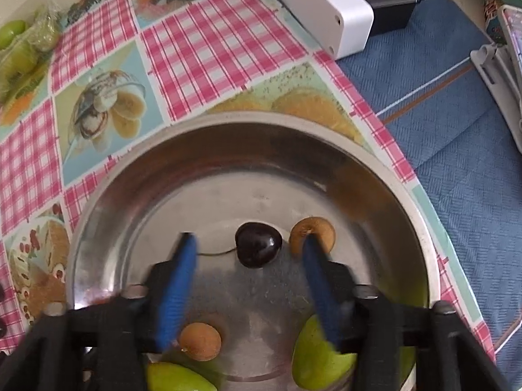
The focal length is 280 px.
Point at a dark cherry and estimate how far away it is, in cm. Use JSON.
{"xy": [259, 242], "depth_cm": 15.2}
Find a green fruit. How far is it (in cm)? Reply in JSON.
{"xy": [317, 364], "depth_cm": 11.4}
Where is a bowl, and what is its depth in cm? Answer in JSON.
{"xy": [204, 175], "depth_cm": 18.6}
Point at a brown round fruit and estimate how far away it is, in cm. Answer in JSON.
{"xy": [312, 224], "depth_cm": 14.8}
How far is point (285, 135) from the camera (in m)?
0.160
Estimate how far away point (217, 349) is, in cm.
14.0
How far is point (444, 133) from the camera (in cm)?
16.9
